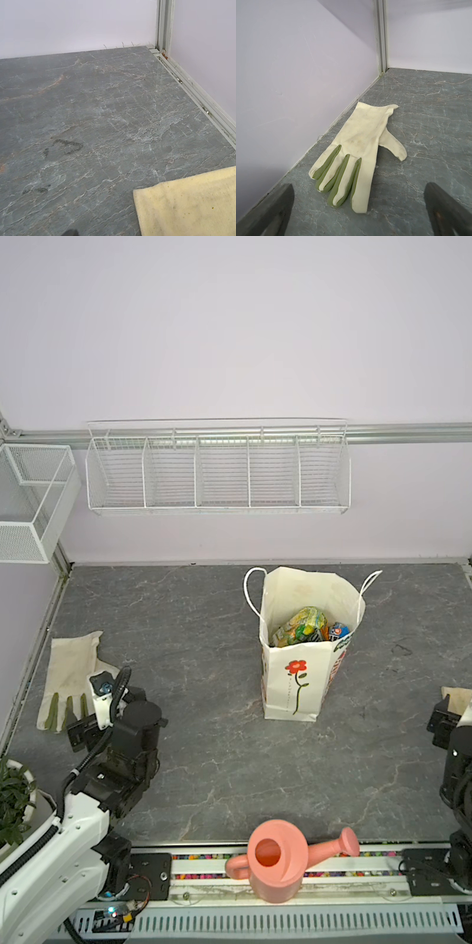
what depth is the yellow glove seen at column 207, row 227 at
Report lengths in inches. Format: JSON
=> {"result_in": 8.3}
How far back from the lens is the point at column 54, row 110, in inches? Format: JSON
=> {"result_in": 15.3}
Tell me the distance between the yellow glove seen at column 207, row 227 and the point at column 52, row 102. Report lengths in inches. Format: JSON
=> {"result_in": 12.3}
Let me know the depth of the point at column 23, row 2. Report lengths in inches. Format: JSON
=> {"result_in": 20.2}
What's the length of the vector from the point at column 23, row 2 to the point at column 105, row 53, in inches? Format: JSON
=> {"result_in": 7.3}
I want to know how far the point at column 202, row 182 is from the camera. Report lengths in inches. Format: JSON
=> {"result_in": 9.8}
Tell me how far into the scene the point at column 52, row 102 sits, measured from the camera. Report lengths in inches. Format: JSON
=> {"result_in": 16.0}
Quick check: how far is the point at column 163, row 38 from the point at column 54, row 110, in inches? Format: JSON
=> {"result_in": 14.9}
